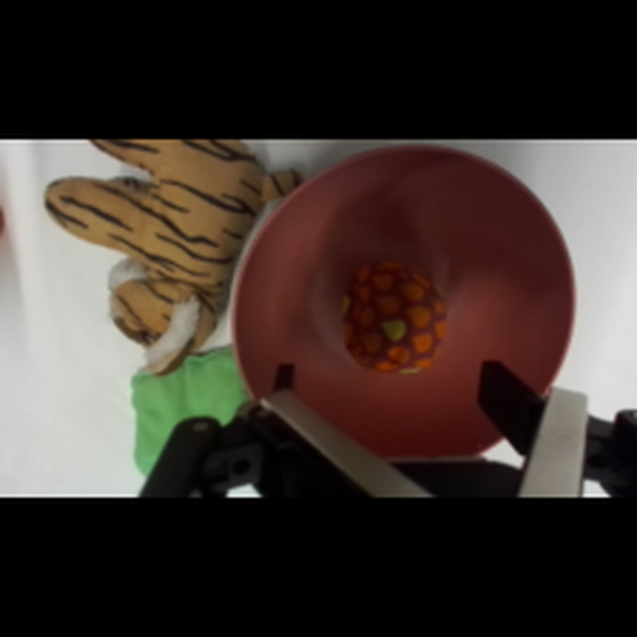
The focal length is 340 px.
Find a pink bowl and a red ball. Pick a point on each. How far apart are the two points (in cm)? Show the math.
Pink bowl: at (527, 243), depth: about 17.8 cm
Red ball: at (393, 317), depth: about 21.8 cm
Difference across the image: about 7.2 cm
Depth difference = 21.8 - 17.8 = 4.0 cm
Straight-line distance = sqrt(difference across the image^2 + depth difference^2) = sqrt(7.2^2 + 4.0^2) = 8.2 cm
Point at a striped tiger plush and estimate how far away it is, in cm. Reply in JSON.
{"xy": [186, 234], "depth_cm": 16.1}
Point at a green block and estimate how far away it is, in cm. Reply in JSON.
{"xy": [186, 405], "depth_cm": 21.9}
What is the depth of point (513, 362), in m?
0.205
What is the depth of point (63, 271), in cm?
22.0
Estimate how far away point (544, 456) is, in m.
0.079
